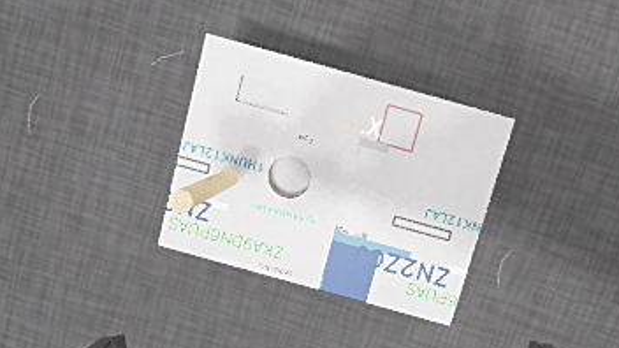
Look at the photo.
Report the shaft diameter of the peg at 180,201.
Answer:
~1 cm
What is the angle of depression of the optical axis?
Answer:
~79°
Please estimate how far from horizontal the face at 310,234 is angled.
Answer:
~0°
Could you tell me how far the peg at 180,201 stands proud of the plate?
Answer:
~7 cm
